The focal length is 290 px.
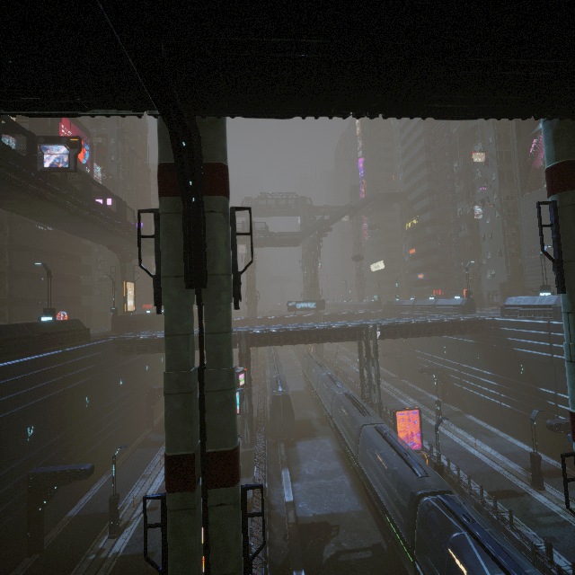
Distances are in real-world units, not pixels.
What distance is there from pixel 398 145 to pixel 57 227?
2879 inches

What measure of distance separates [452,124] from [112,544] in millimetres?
72634

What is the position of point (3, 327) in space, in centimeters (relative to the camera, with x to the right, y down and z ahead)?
(-1748, 246, 1767)

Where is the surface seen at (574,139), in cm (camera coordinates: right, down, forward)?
(1040, -535, 1041)

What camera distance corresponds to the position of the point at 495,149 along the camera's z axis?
147 feet

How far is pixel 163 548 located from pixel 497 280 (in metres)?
52.8

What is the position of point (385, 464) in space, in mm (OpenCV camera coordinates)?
(6015, 10794, 17578)

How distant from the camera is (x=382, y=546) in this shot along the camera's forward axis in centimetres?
1823

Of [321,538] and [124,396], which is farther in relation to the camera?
[124,396]

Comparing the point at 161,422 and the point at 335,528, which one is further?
the point at 161,422

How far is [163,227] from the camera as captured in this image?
9.03 metres

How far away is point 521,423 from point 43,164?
45905 millimetres

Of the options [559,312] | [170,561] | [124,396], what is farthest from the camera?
[124,396]

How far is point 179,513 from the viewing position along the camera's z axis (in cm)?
858

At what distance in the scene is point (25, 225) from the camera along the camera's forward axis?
31.8m

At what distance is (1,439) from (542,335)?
3991 cm

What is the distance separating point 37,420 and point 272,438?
20531 mm

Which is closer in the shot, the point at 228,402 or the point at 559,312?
the point at 228,402

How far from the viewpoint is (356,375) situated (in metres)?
55.3

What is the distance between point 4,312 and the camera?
31109 mm

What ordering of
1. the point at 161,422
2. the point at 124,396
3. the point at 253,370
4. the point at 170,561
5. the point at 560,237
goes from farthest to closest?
the point at 253,370 → the point at 161,422 → the point at 124,396 → the point at 560,237 → the point at 170,561

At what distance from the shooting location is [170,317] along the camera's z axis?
893 centimetres

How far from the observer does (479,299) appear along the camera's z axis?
163 feet
